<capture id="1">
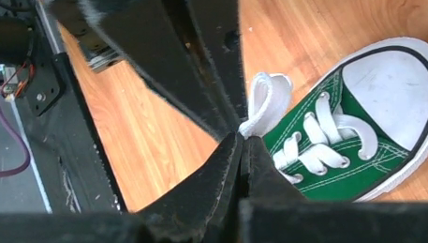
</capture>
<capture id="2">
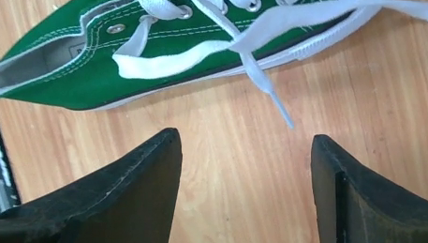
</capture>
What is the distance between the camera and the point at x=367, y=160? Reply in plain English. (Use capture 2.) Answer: Depth: 22.2cm.
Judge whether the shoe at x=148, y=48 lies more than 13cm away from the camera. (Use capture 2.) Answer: yes
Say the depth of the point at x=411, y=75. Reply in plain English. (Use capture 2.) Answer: I'd estimate 20.1cm.
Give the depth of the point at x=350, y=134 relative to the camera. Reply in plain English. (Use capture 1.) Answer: Close to 26.7cm.
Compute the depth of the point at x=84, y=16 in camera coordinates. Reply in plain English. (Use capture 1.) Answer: 12.3cm or so.
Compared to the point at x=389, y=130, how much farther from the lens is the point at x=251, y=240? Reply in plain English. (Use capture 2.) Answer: 5.7cm.
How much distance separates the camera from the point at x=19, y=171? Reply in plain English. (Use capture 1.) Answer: 54.5cm or so.
